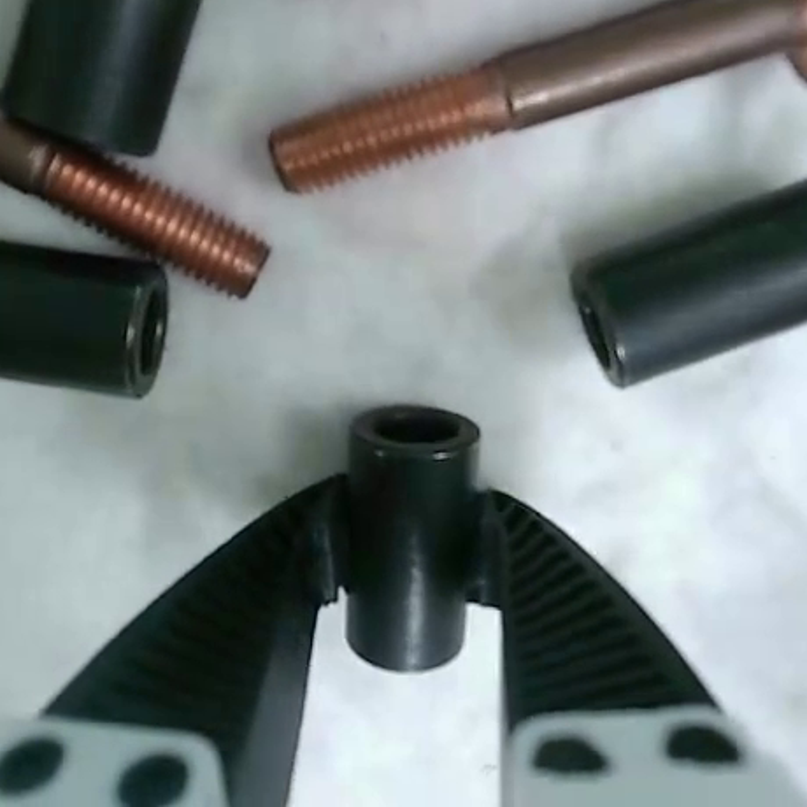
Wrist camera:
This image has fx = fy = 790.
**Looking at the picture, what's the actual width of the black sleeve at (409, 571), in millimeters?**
21 millimeters

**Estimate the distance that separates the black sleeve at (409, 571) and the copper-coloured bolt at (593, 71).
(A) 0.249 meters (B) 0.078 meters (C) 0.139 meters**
(B) 0.078 meters

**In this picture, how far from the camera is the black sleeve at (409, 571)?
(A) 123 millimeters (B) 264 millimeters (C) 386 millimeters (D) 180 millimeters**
(A) 123 millimeters

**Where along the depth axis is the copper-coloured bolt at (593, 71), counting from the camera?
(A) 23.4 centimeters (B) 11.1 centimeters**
(B) 11.1 centimeters

